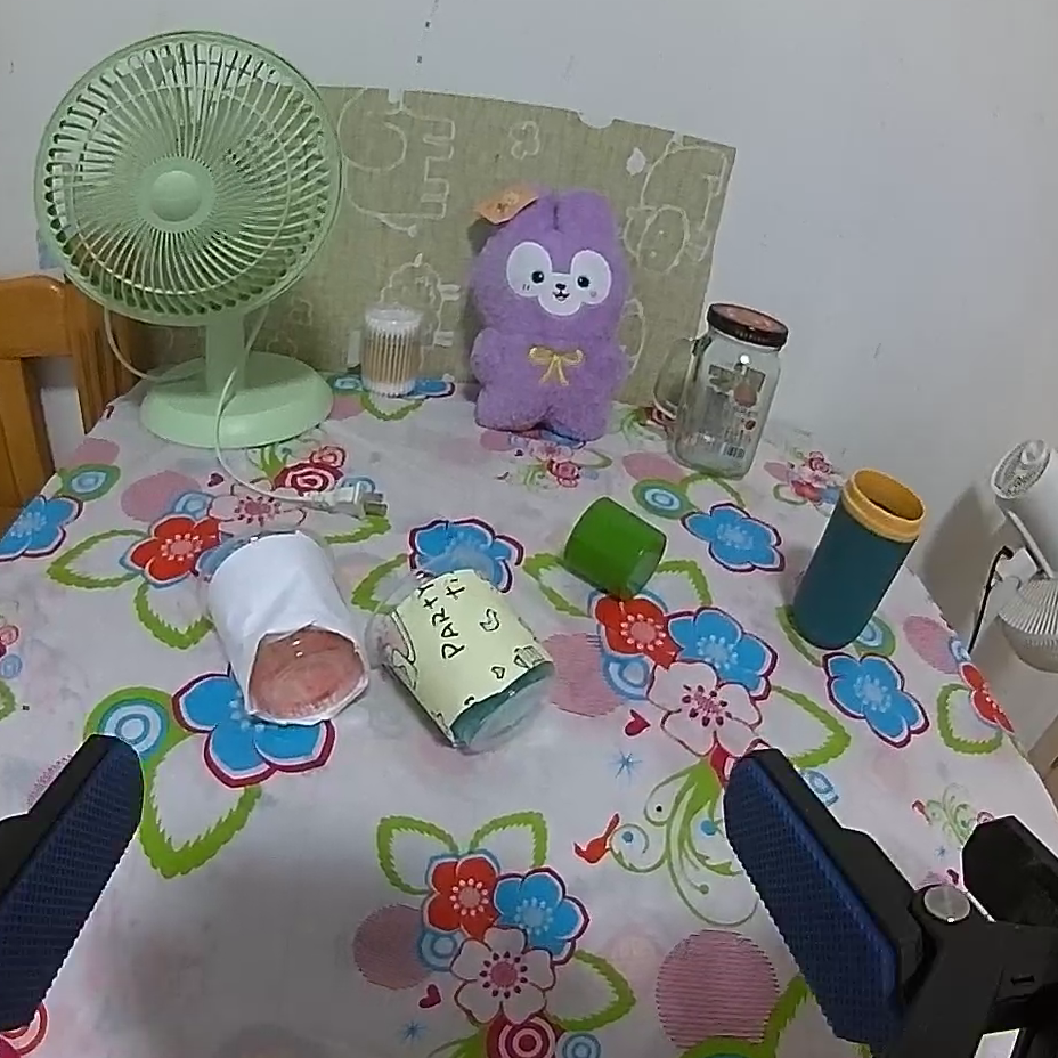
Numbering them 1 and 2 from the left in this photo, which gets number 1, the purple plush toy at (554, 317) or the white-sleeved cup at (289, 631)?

the white-sleeved cup

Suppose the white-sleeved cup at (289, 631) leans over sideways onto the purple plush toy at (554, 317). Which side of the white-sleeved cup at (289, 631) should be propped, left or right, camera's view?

right

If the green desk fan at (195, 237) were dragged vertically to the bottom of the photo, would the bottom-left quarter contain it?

yes

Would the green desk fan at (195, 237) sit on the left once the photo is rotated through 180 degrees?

no

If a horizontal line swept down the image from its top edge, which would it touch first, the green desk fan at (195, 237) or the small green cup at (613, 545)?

the green desk fan

